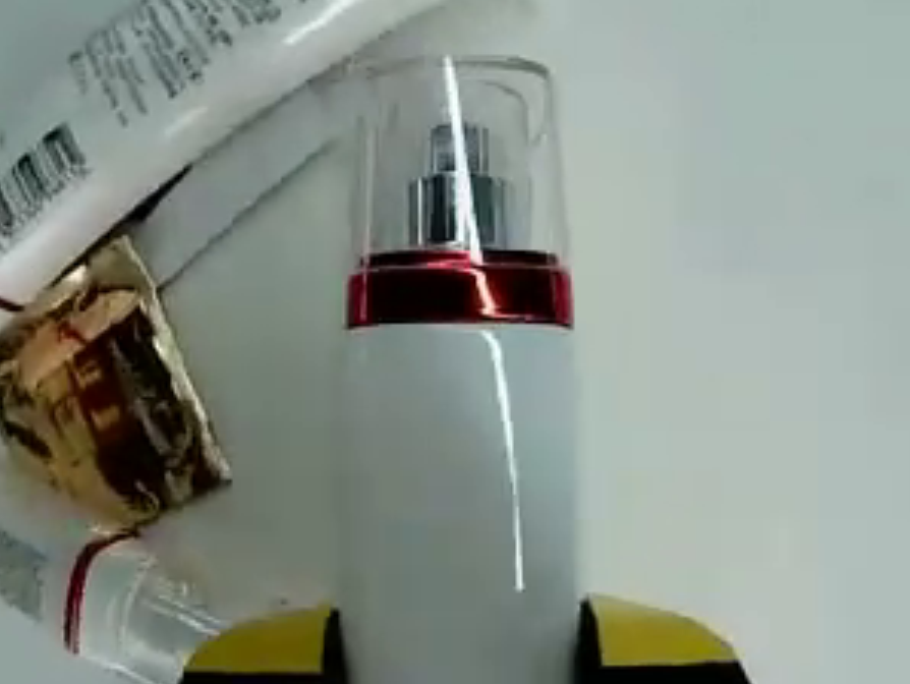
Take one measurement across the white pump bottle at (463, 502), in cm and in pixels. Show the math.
Actual size ≈ 3.6 cm
Endpoints: (340, 502), (575, 502)
Size in pixels = 575 − 340 = 235 px
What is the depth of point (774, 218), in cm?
13.5
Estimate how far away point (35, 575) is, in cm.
10.5
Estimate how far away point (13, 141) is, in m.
0.12
